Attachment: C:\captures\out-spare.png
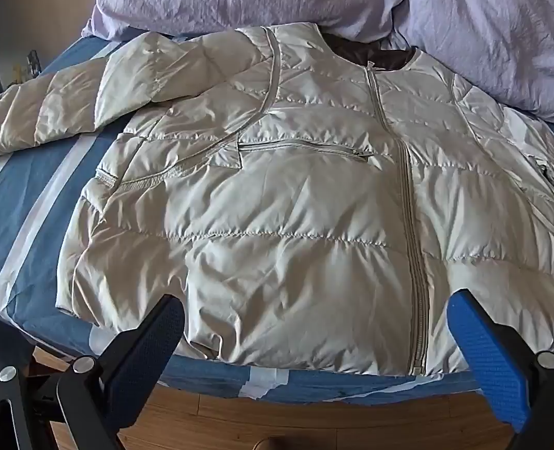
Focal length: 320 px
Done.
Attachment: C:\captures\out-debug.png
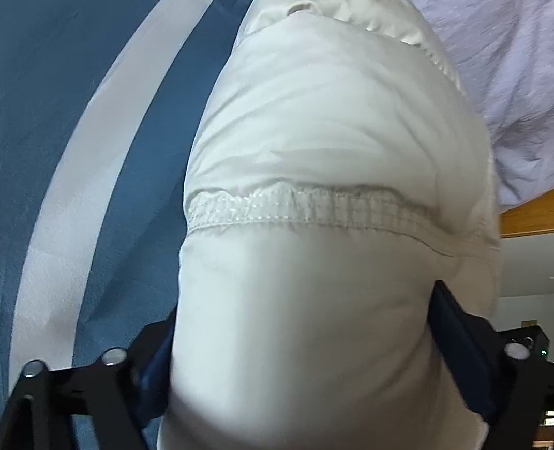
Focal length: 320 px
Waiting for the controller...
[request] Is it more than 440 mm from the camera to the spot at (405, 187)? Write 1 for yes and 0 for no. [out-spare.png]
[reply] 0
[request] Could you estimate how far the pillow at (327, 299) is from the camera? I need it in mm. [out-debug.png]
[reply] Looks like 82 mm.
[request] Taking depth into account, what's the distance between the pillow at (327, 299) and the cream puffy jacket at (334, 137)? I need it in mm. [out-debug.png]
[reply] I get 47 mm.
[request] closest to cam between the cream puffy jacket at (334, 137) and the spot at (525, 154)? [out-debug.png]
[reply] the cream puffy jacket at (334, 137)
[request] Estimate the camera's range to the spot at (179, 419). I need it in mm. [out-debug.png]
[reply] That's 81 mm.
